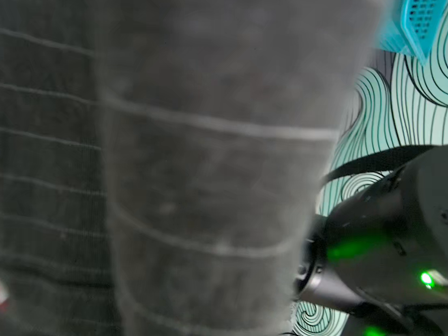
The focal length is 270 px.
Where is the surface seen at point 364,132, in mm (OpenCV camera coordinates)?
(329, -73, 727)

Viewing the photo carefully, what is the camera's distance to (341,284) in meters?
0.17

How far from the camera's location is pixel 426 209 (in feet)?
0.39

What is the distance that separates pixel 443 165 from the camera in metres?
0.13

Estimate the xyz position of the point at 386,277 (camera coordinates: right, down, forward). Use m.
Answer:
(0.074, 0.048, 0.137)

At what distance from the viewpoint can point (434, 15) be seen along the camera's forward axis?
2.075 feet

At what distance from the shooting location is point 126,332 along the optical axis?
0.07m

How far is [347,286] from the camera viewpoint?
0.529ft

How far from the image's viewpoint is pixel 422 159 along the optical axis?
12.8cm

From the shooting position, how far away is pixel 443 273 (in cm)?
11.6

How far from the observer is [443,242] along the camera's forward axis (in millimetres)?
114

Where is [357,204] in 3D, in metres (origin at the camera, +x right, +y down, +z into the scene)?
(0.066, 0.018, 0.150)
